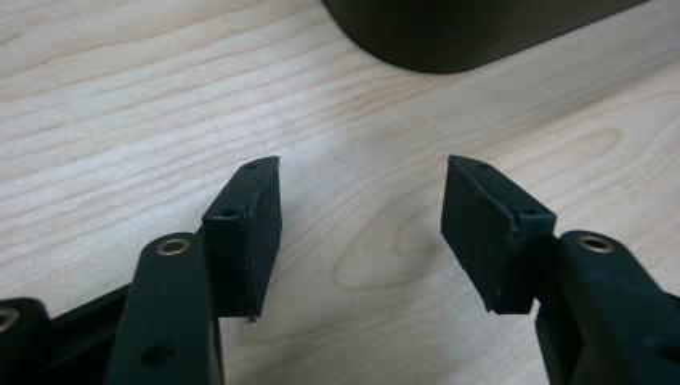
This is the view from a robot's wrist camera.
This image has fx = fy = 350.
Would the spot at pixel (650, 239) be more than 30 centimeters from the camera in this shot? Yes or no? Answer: No.
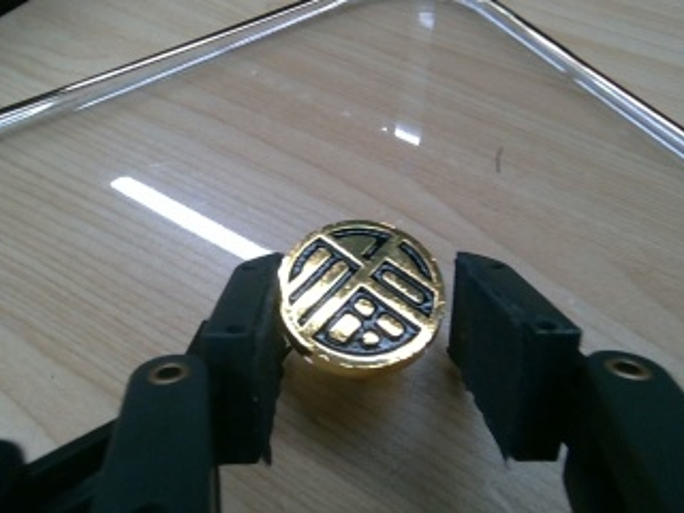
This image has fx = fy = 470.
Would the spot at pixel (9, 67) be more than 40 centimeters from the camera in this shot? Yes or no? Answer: No.
